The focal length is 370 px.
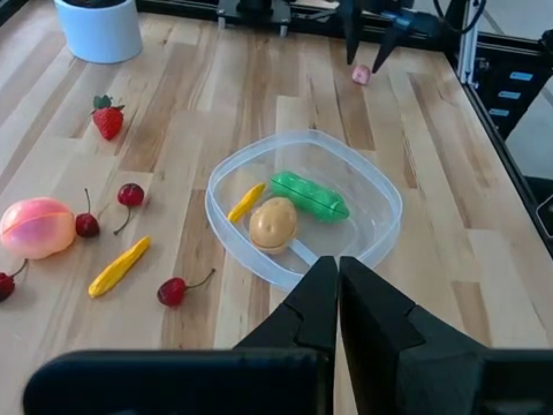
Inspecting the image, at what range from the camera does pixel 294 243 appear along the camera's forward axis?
372mm

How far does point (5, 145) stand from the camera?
434 millimetres

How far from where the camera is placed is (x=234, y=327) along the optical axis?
32.1 centimetres

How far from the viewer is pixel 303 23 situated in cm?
66.6

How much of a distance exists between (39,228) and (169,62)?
34.0 centimetres

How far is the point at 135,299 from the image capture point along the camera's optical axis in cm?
33.2

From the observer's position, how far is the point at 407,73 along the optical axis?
2.046 feet

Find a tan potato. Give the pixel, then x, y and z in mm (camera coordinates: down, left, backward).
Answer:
(273,225), at (17, 2, -350)

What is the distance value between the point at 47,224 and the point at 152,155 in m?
0.15

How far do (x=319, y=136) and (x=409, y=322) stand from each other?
440 millimetres

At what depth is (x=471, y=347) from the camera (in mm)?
54

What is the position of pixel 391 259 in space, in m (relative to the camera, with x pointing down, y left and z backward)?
(0.054, -0.119, -0.377)

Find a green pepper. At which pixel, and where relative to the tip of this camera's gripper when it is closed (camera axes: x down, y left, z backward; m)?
(311,197), offset (-0.030, -0.017, -0.278)

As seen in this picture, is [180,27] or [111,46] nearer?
[111,46]

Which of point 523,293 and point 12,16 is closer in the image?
point 523,293

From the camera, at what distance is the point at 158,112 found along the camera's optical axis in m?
0.49

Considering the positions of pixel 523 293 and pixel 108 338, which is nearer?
pixel 108 338

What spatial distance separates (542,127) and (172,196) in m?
2.29

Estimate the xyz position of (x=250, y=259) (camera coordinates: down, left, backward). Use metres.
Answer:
(0.050, 0.024, -0.358)
